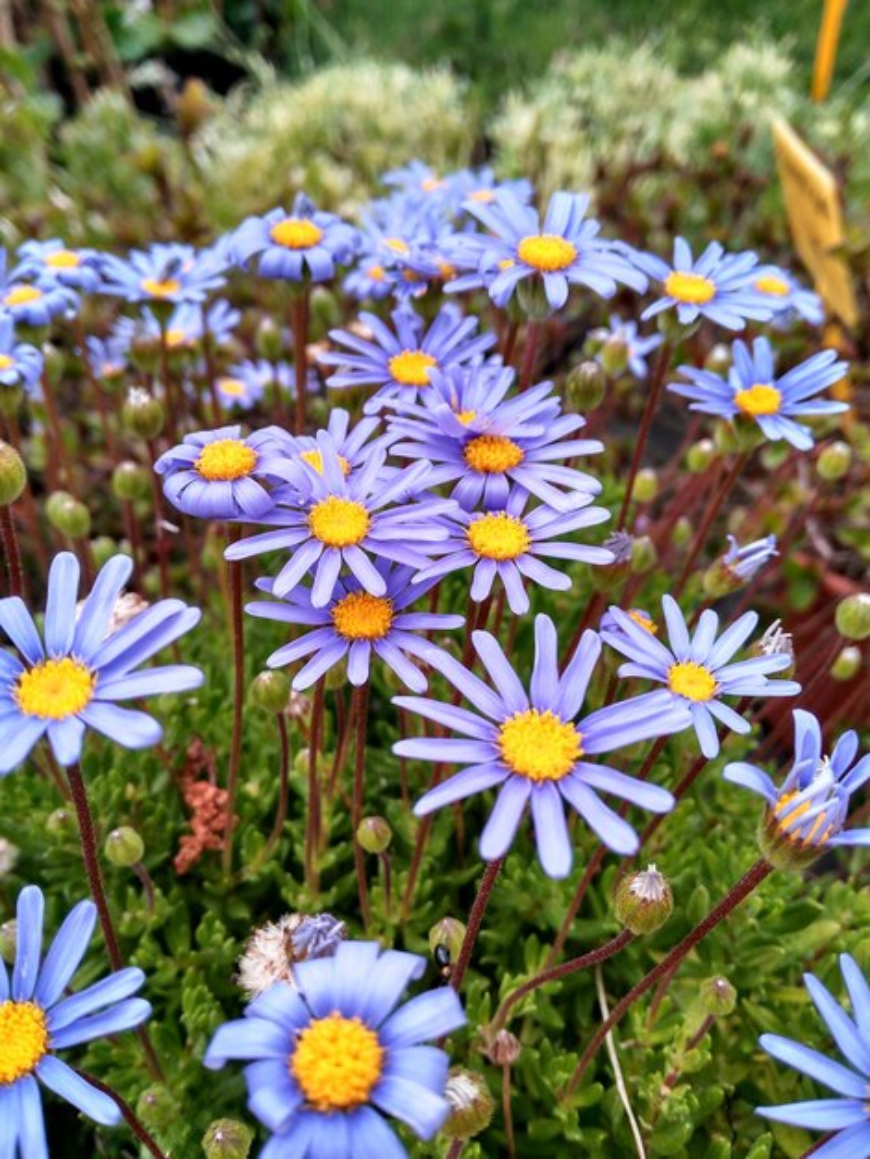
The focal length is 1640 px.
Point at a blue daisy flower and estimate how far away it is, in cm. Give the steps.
Position in the image: (537, 748)
Edges: (397, 697), (671, 797)
Size in the image = √((671 - 397)² + (797 - 697)²) = 292 px
Actual size ≈ 3.4 cm
Distance from the camera = focal length × actual size / size in the image = 1640 × 3.4 / 292 = 19.1 cm
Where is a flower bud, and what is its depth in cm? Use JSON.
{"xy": [467, 1104], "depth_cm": 18.6}
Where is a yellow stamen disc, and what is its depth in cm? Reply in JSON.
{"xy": [337, 1063], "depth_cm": 16.9}
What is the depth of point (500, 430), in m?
0.23
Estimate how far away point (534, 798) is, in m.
0.19
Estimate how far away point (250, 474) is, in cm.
21.4
